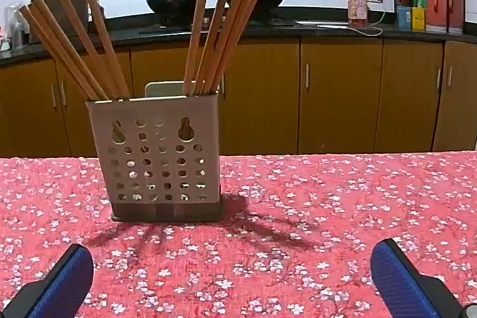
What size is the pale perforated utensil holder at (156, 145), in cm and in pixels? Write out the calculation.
True span ≈ 12.5 cm
Opposite edges: (100, 162), (219, 157)
Apparent span = √((219 - 100)² + (162 - 157)²) = 119 px
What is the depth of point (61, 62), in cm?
27.5
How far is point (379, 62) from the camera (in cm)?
143.2
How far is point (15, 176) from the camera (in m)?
0.458
